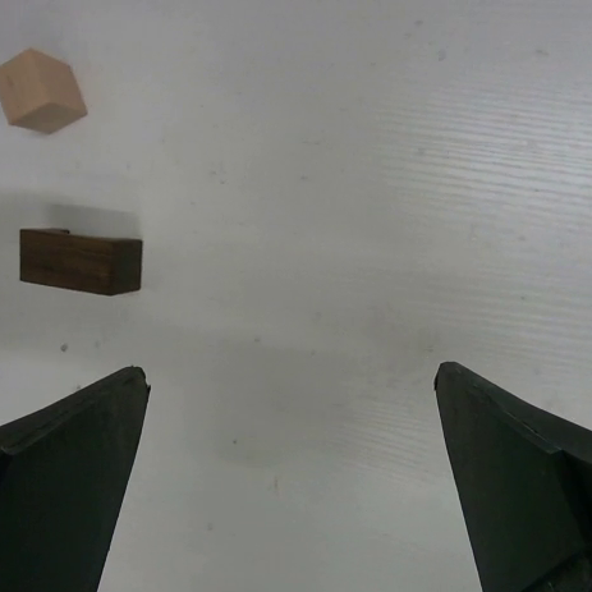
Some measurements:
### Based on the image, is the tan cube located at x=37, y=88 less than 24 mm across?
Nope

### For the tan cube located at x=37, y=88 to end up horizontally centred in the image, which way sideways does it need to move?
right

